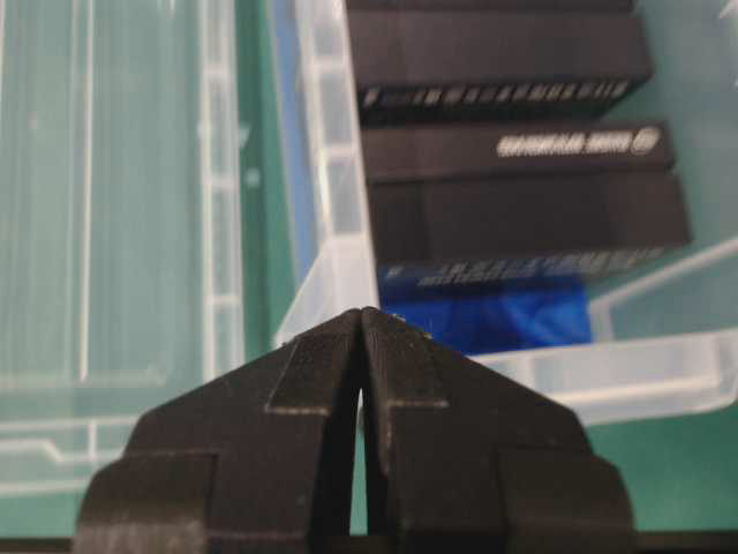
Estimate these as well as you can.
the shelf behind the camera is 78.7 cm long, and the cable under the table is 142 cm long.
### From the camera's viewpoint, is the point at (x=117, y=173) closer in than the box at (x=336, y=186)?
No.

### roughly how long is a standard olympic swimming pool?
50 meters

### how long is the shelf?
78.7 cm

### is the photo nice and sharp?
no, it's fairly blurry and the printed text is hard to read.

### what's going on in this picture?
a dark gripper is pointing at a green surface with clear plastic containers on it, and one of them holds black boxes and something blue.

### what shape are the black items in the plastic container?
long and rectangular

